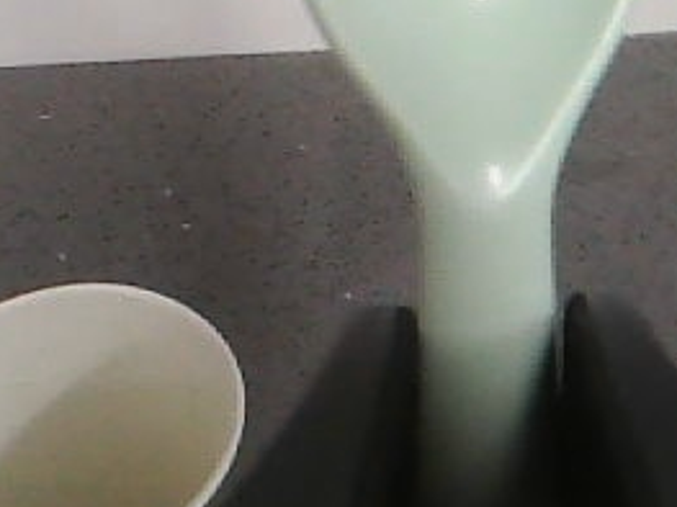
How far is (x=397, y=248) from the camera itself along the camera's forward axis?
57.6 cm

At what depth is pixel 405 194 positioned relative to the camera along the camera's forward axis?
0.595 meters

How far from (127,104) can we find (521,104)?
521 millimetres

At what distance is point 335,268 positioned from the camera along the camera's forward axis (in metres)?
0.564

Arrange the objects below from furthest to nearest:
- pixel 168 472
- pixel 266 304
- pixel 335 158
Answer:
pixel 335 158 → pixel 266 304 → pixel 168 472

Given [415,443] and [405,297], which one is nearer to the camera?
[415,443]

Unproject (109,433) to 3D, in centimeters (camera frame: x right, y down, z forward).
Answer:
(-7.2, 5.6, 43.1)

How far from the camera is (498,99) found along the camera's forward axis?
116mm

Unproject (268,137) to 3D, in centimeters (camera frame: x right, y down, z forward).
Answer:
(-3.3, -5.5, 61.2)

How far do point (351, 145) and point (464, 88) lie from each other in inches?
19.55

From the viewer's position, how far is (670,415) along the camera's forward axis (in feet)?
0.308

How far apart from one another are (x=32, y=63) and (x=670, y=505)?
1.927 ft

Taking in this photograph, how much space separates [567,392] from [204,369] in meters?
0.288

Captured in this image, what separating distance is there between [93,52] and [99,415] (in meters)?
0.263

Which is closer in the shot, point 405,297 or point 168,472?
point 168,472

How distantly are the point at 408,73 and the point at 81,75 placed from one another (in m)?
0.534

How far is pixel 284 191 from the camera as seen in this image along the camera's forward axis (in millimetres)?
591

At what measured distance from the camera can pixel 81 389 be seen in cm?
41.6

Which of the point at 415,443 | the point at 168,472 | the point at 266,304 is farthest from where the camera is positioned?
the point at 266,304

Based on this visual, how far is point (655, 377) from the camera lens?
9.9 centimetres

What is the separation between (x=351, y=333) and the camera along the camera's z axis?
0.364ft

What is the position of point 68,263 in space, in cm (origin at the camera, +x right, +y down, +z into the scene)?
(-11.2, 0.3, 55.7)

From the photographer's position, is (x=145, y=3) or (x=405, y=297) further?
(x=145, y=3)
